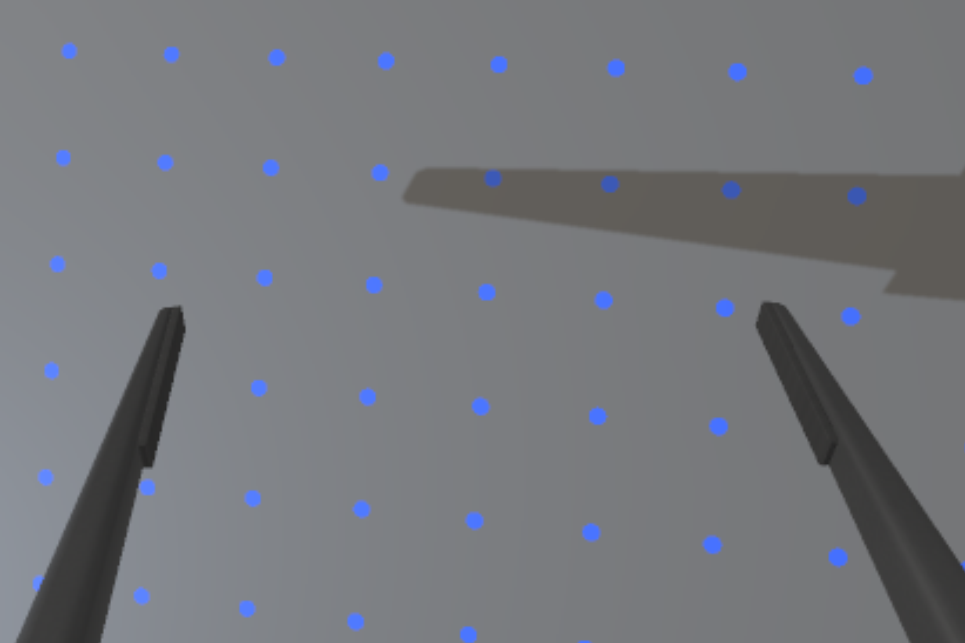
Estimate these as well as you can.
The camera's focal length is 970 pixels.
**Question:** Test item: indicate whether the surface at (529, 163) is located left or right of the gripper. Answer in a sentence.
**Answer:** Measured against the claw, the surface at (529, 163) lies right.

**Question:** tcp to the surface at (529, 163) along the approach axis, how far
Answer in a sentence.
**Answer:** The forward offset of the surface at (529, 163) from the gripper's fingertips along the gripper's axis is 4.0 cm.

